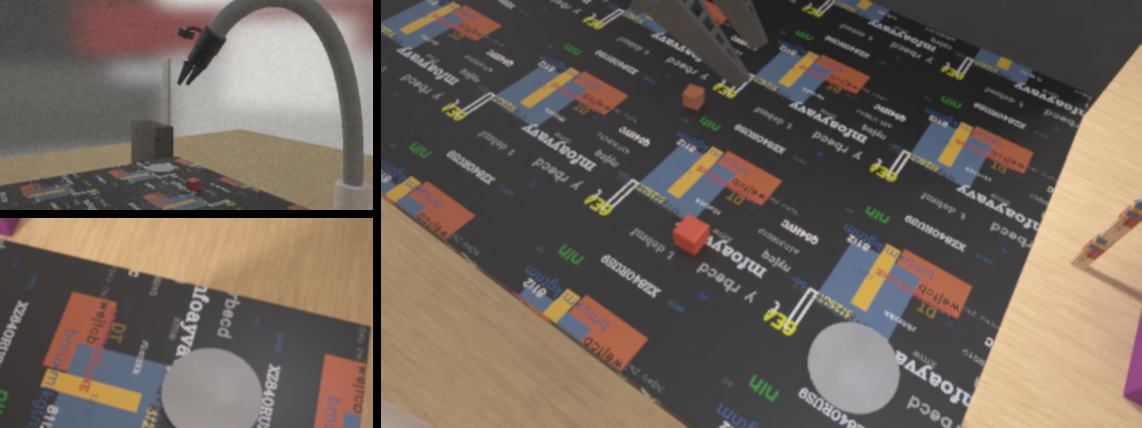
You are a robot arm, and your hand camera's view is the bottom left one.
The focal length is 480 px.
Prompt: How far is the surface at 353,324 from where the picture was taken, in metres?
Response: 0.486 metres

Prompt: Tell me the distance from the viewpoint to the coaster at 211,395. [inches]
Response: 17.2 inches

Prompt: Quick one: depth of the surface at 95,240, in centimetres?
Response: 162.0 centimetres

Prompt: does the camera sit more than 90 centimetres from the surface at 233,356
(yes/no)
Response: No

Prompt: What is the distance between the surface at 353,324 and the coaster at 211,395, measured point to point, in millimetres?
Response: 162 millimetres

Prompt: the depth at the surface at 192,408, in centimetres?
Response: 43.1 centimetres

